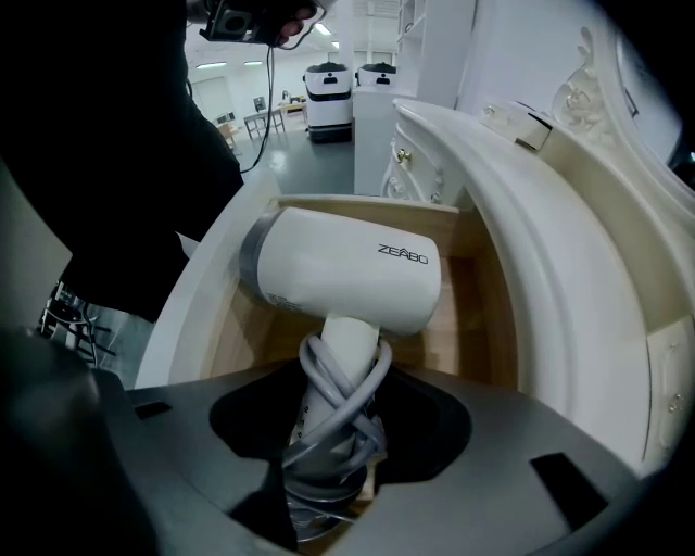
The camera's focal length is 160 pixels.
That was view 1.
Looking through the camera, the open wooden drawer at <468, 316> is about seventeen centimetres away.
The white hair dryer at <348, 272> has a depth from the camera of eight centimetres.
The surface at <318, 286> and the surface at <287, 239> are three centimetres apart.
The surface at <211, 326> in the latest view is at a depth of ten centimetres.
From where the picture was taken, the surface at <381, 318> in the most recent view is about nine centimetres away.
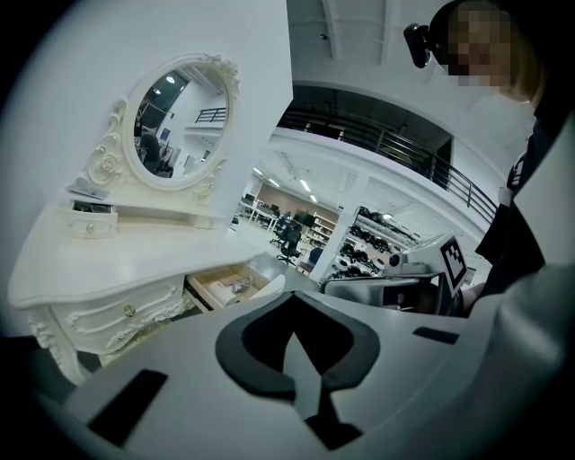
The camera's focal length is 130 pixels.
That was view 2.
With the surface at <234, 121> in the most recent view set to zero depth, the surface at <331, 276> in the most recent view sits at one hundred sixty-three centimetres.
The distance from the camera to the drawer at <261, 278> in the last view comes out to sixty-six centimetres.
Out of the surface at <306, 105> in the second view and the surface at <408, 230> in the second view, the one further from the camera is the surface at <306, 105> in the second view.
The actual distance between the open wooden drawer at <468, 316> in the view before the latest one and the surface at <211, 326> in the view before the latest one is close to twenty-six centimetres.
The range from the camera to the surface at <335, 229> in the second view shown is two hundred sixty-one centimetres.
